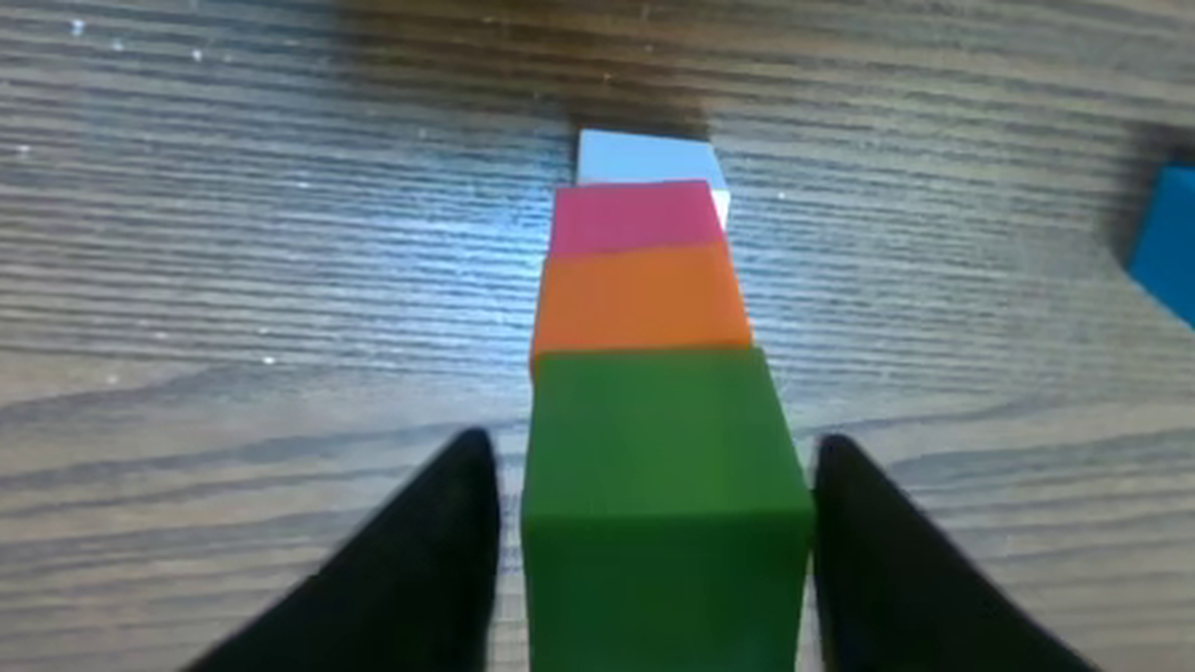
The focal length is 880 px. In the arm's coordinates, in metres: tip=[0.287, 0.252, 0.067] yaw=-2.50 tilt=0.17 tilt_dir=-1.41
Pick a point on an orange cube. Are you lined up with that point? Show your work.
Orange cube: pixel (648, 297)
Going straight down, the gripper lands at: (662, 478)
Offset right in the image ≈ -0.001 m
Offset up in the image ≈ 0.015 m
Image right, in the arm's axes = (cos(yaw), sin(yaw)) = (cos(-2.50), sin(-2.50)) = (-0.801, -0.598)
Image up, in the arm's axes = (-sin(yaw), cos(yaw)) = (0.598, -0.801)
Move = offset right × image right + offset up × image up = -0.001 × (-0.801, -0.598) + 0.015 × (0.598, -0.801) = (0.010, -0.011) m
New position = tip + move = (0.287, 0.252) + (0.010, -0.011) = (0.297, 0.241) m
Length of the move = √(0.010² + (-0.011)²) = 0.015 m
Lined up (within 0.02 m)? 0.015 < 0.02, so yes
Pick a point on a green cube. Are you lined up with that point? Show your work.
Green cube: pixel (667, 504)
Going straight down, the gripper lands at: (662, 478)
Offset right in the image ≈ 0.000 m
Offset up in the image ≈ 0.011 m (as if seen from straight overhead; perspective puts the point's pixel below the landing spot)
Image right, in the arm's axes = (cos(yaw), sin(yaw)) = (cos(-2.50), sin(-2.50)) = (-0.801, -0.598)
Image up, in the arm's axes = (-sin(yaw), cos(yaw)) = (0.598, -0.801)
Move = offset right × image right + offset up × image up = 0.000 × (-0.801, -0.598) + 0.011 × (0.598, -0.801) = (0.007, -0.009) m
New position = tip + move = (0.287, 0.252) + (0.007, -0.009) = (0.294, 0.243) m
Length of the move = √(0.007² + (-0.009)²) = 0.011 m
Lined up (within 0.02 m)? 0.011 < 0.02, so yes
